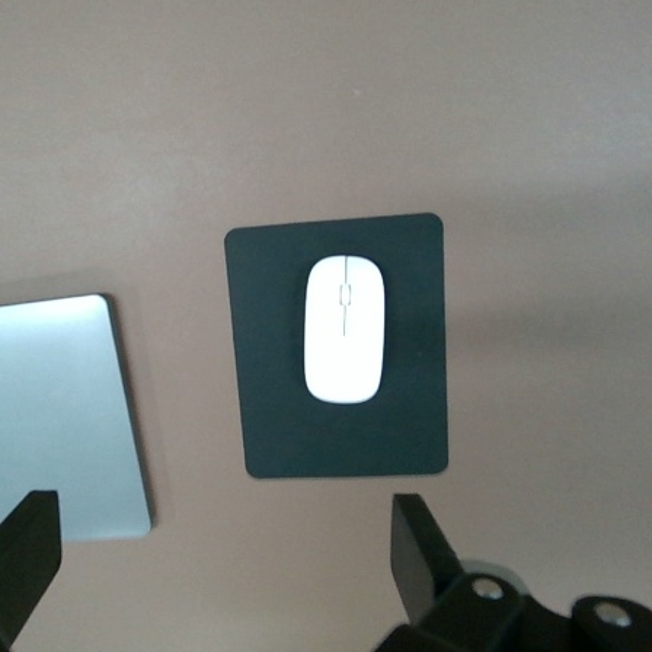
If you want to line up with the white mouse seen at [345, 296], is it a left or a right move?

right

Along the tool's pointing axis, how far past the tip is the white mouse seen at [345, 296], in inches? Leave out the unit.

10.0

